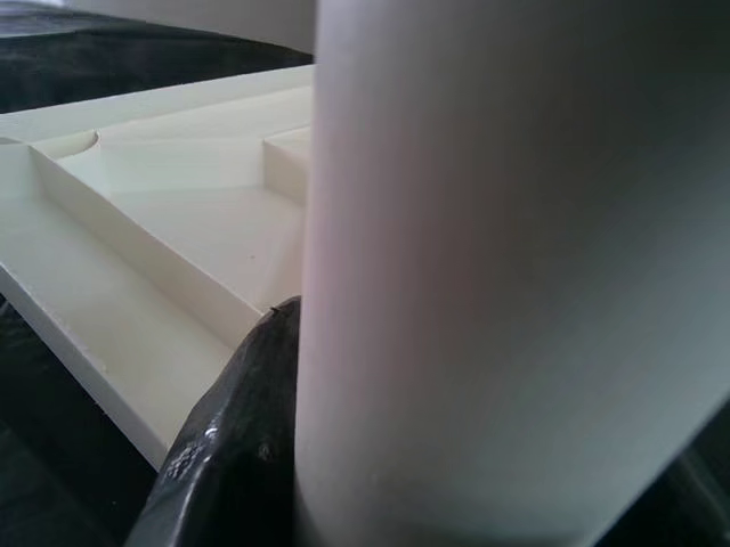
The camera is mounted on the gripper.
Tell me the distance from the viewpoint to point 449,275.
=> Roughly 4.9 cm
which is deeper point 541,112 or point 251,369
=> Point 251,369
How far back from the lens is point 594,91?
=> Roughly 3.9 cm
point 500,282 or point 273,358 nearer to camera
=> Point 500,282
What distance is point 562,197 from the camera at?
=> Roughly 4.3 cm
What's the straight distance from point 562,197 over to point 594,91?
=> Roughly 0.9 cm
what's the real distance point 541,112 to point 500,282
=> Roughly 1.7 cm
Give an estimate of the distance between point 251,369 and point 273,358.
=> Roughly 0.4 cm
